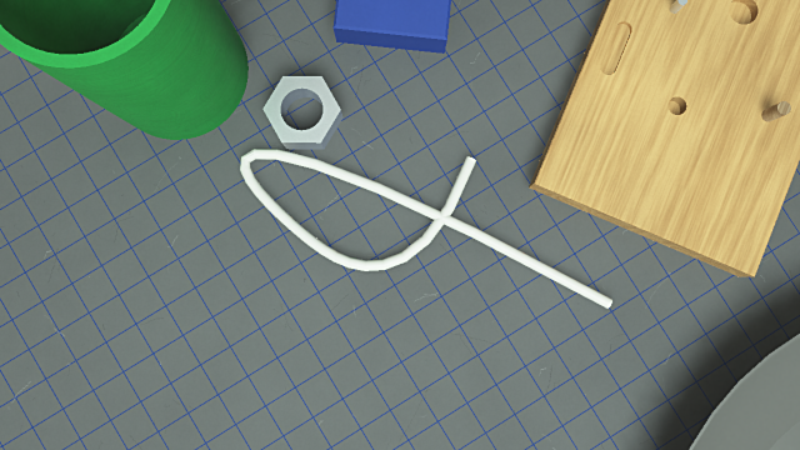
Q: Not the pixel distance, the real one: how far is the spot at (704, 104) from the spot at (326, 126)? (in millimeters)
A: 181
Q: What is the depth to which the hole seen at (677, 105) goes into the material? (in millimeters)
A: 8
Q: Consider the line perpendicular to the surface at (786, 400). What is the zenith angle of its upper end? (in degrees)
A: 26
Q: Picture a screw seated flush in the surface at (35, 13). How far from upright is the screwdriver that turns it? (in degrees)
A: 90
